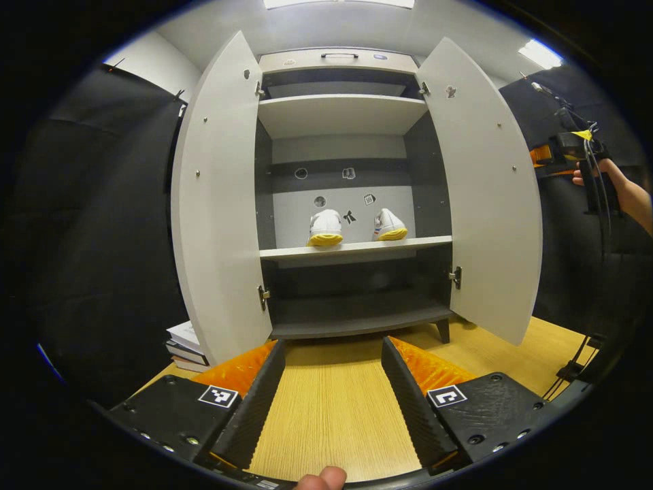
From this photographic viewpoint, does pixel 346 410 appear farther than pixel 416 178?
No

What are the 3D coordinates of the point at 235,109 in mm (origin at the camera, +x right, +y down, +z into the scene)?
(-185, -300, 322)

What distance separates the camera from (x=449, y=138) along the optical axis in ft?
1.318

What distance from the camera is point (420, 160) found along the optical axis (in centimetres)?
58.8

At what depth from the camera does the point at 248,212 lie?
429 mm

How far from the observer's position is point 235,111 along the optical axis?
326mm

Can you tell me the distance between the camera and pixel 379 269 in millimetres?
733

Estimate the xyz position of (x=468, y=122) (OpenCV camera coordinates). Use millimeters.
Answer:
(291, -295, 314)

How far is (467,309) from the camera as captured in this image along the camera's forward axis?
40.3cm

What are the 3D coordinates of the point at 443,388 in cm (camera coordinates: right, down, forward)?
(5.2, 7.3, 6.7)

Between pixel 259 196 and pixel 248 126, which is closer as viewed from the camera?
pixel 248 126

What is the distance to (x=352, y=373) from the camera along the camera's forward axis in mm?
424

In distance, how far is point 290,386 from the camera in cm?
38.9

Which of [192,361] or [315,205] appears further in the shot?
[315,205]

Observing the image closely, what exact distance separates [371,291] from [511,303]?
1.516ft

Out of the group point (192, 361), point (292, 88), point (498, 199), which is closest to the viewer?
point (498, 199)

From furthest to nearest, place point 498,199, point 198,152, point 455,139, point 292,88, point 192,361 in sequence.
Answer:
1. point 292,88
2. point 192,361
3. point 455,139
4. point 498,199
5. point 198,152

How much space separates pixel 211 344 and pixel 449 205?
1.897 ft

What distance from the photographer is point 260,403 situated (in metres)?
0.079

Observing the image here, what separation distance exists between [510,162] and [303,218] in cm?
60.8

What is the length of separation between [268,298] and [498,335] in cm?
52.4

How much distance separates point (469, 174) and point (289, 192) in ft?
1.773

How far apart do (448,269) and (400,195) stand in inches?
13.85
